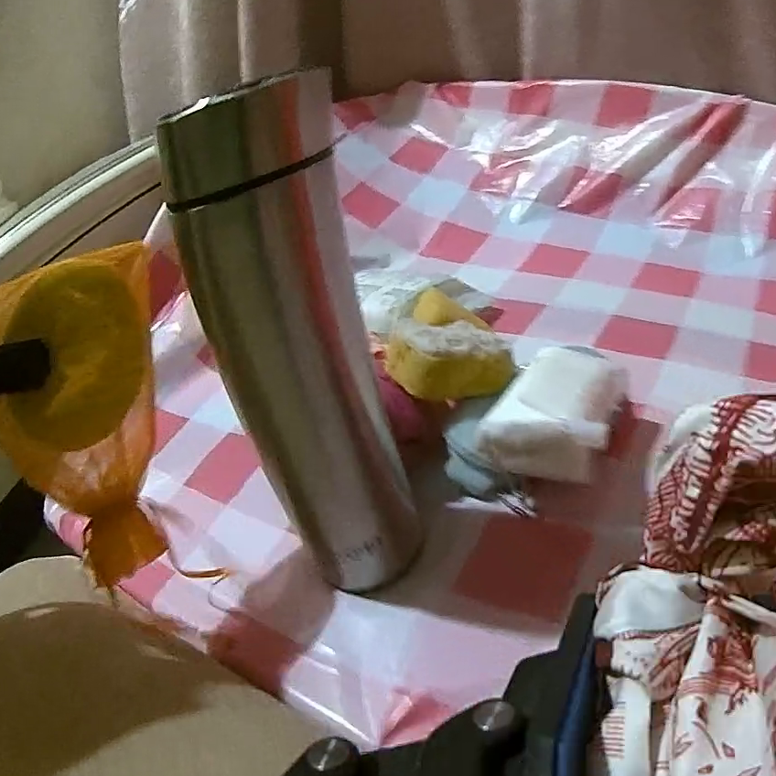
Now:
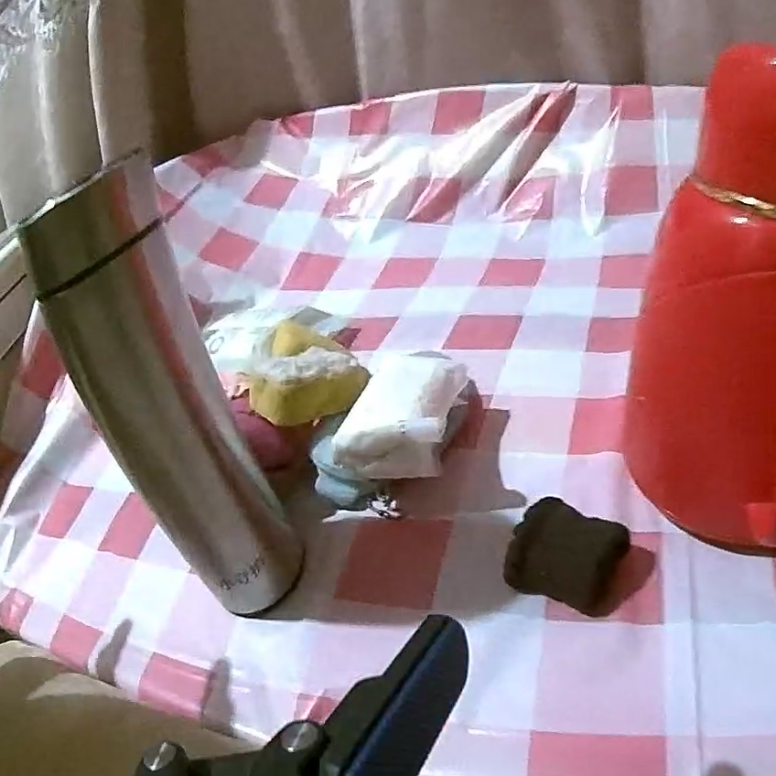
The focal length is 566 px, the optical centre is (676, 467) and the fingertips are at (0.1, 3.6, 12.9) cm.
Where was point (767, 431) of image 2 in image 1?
out of view
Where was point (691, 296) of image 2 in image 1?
out of view
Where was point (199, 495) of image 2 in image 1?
[319, 454]
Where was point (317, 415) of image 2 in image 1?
[459, 394]
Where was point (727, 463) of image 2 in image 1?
out of view
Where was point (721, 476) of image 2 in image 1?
out of view
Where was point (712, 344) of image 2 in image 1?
out of view
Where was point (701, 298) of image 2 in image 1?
out of view
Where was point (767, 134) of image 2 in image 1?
out of view
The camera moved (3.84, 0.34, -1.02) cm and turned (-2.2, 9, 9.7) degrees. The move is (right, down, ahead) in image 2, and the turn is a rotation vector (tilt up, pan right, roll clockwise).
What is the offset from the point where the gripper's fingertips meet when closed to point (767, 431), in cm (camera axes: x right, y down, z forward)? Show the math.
Match in image 1: out of view, so can't triangulate
Estimated depth: about 22.7 cm
Right of the camera = (x - centre x) * depth / focal length = (767 - 676) * 22.7 / 566 = 3.6 cm
Down from the camera = (y - centre y) * depth / focal length = (431 - 467) * 22.7 / 566 = -1.4 cm
Offset = (right, down, depth) - fingertips = (3.6, -1.4, 22.7) - (0.1, 3.6, 12.9) = (3.5, -5.0, 9.8) cm
Would the fingertips close on that exact spot? no
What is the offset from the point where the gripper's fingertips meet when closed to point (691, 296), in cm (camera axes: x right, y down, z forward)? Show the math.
Match in image 1: out of view, so can't triangulate
Estimated depth: about 21.4 cm
Right of the camera: about 0.6 cm
Down from the camera: about -6.7 cm
Offset = (right, down, depth) - fingertips = (0.6, -6.7, 21.4) - (0.1, 3.6, 12.9) = (0.5, -10.3, 8.5) cm
Would the fingertips close on that exact spot? no
